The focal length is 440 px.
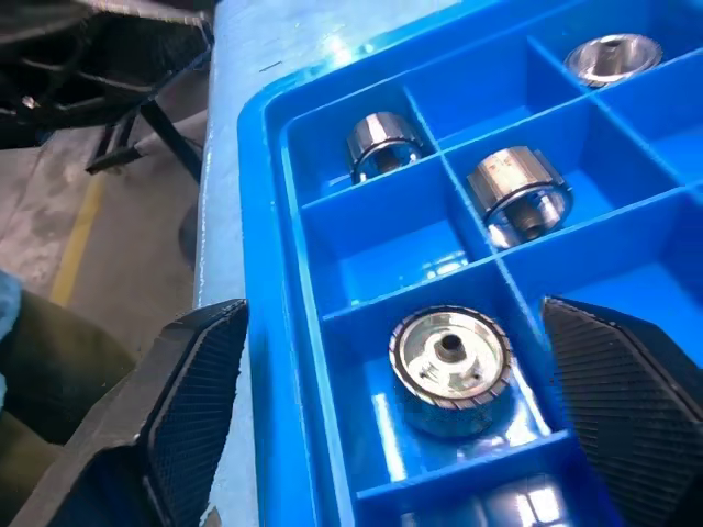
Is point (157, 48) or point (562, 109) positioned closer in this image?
point (157, 48)

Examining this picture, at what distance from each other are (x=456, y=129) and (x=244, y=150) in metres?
0.100

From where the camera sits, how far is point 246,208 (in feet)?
0.498

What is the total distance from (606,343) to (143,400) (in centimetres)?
7.8

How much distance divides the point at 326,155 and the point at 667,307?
0.472ft

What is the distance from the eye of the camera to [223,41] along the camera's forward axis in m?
0.377

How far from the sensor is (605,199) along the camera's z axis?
0.159 metres

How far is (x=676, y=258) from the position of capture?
0.431ft

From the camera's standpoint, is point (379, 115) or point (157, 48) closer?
point (157, 48)

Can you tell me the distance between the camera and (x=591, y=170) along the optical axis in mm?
162

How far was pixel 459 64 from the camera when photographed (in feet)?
0.603

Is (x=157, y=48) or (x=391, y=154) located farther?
(x=391, y=154)

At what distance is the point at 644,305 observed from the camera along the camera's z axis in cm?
13.8

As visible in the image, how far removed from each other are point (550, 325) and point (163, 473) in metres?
0.083

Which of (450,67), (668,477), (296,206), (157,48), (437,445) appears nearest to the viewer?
(668,477)

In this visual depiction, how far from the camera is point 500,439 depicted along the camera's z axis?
13.0 centimetres

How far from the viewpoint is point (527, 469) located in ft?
0.358

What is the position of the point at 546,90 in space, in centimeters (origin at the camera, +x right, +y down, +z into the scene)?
(8.2, -7.3, 17.8)

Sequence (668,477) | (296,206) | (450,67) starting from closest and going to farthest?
(668,477) < (296,206) < (450,67)

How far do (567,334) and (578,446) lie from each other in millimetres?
32

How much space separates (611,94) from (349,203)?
0.100 m

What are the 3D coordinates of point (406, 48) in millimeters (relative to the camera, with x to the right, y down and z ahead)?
(24, -90, 177)

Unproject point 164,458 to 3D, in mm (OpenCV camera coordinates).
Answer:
(-27, 28, 63)
